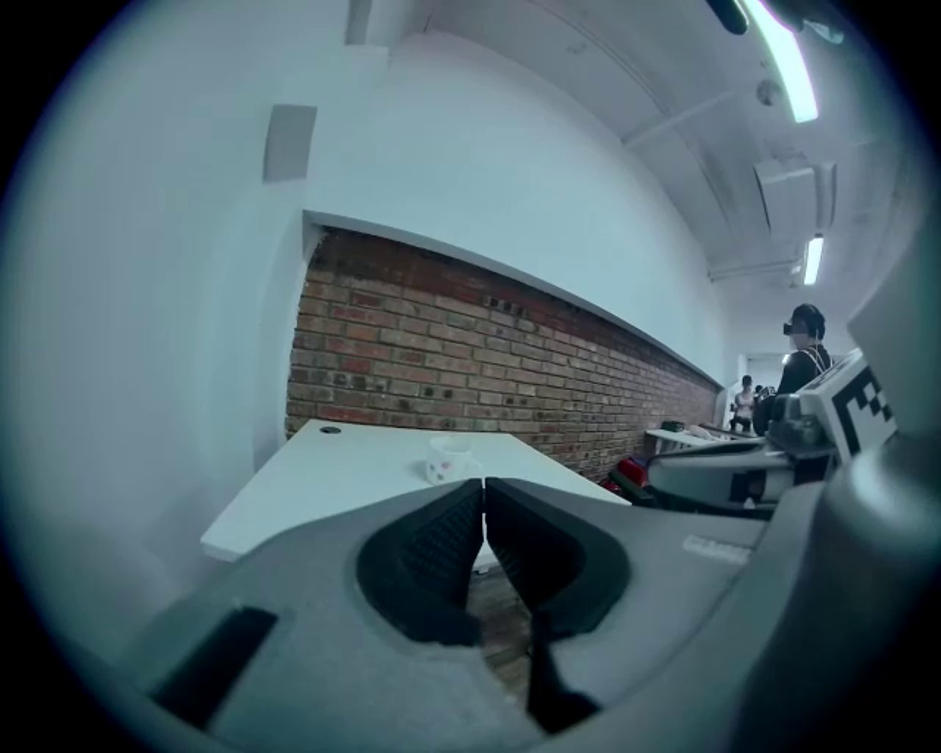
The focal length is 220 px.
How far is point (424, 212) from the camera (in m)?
0.63
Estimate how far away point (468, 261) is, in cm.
79.2
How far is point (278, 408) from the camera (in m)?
0.59
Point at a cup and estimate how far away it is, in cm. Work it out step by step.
Pixel: (449, 464)
Edges: (426, 463), (471, 453)
Apparent size = sqrt((471 - 426)^2 + (463 - 453)^2) = 46 px
Actual size: about 9.9 cm
Distance from the camera = focal length * actual size / apparent size = 220 * 9.9 / 46 = 47.3 cm
